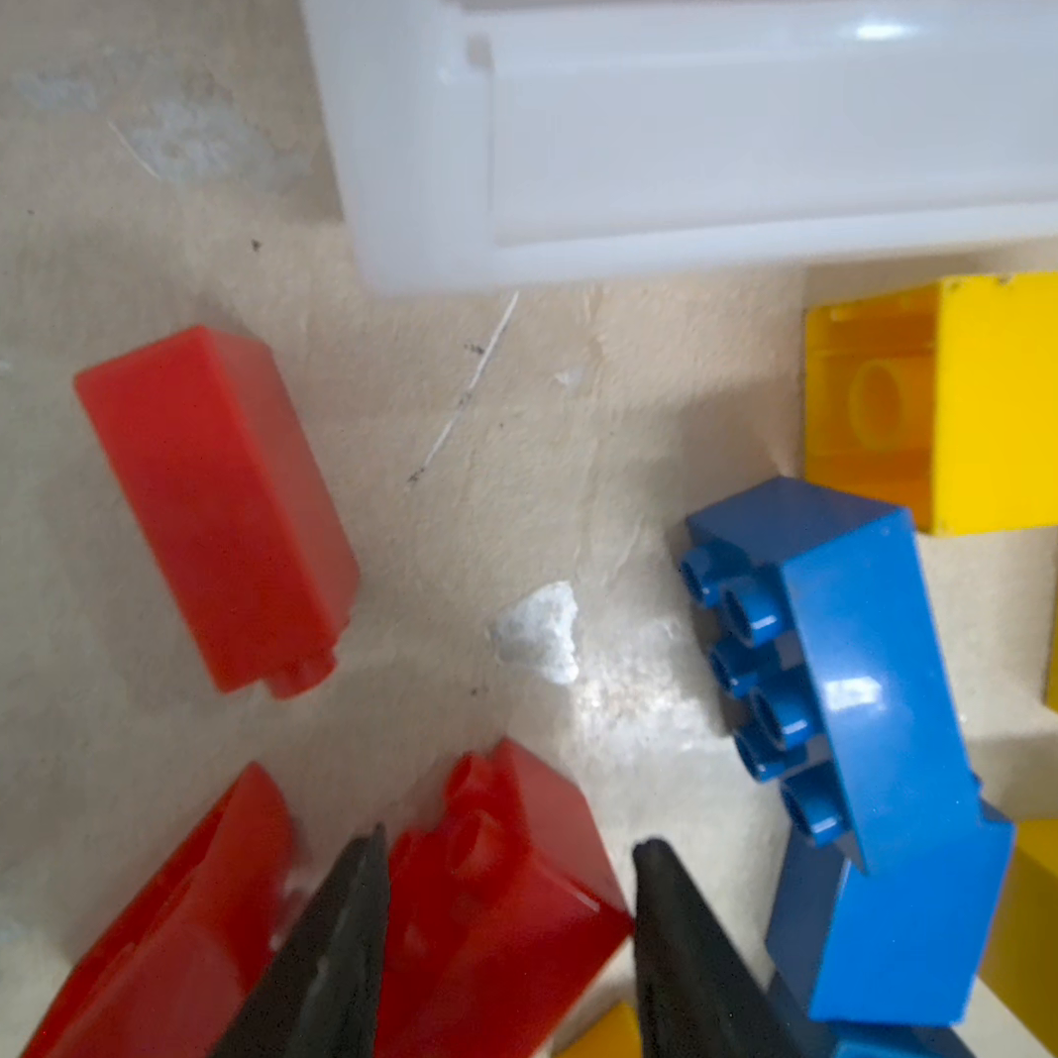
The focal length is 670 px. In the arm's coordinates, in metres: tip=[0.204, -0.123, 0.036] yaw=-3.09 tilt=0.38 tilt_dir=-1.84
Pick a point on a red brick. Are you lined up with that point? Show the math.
Red brick: at (499, 914)
Going straight down, the gripper lands at: (509, 887)
Error right in the image: about -0.002 m
Error up in the image: about 0.002 m
Image right, in the arm's axes = (cos(yaw), sin(yaw)) = (cos(-3.09), sin(-3.09)) = (-0.999, -0.052)
Image up, in the arm's axes = (-sin(yaw), cos(yaw)) = (0.052, -0.999)
Move = error right * image right + error up * image up = -0.002 * (-0.999, -0.052) + 0.002 * (0.052, -0.999) = (0.002, -0.002) m
Goal = tip + move = (0.204, -0.123) + (0.002, -0.002) = (0.206, -0.125) m
Distance to move = sqrt(0.002^2 + (-0.002)^2) = 0.003 m
Lined up (within 0.02 m)? 0.003 < 0.02, so yes
